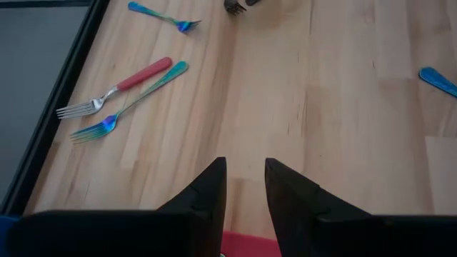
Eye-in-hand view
<question>Mirror this picture across its vertical midline: is the teal fork seen at (110, 123) now left or right of centre?</question>
<answer>right</answer>
<question>Which way must the camera pan, right or left, for the red fork seen at (117, 90) to arrive at the middle of the frame?</question>
<answer>left</answer>
